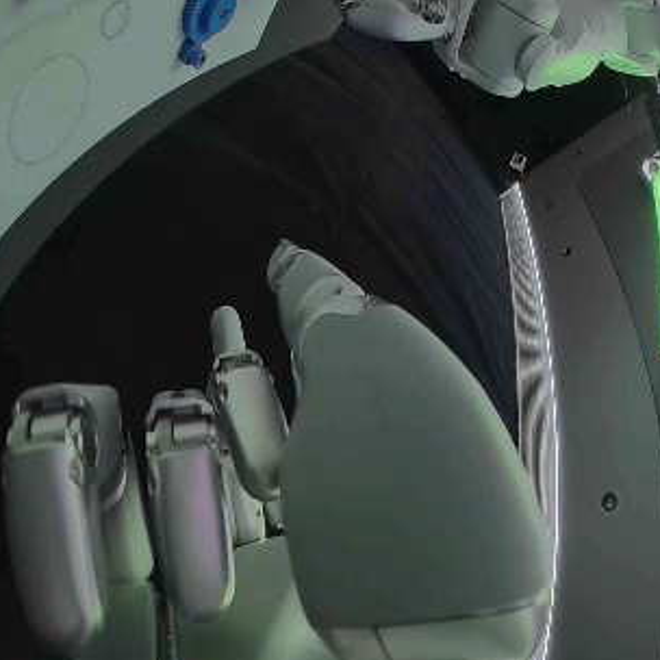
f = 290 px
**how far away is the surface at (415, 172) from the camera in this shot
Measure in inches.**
~59.2 in

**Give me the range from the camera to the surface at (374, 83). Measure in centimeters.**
~158.6 cm

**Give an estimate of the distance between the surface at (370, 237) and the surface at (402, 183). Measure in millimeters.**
~486 mm

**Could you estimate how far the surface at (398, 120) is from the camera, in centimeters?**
~161.1 cm

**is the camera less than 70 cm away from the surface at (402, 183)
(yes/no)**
no

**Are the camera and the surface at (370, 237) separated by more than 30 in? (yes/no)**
yes

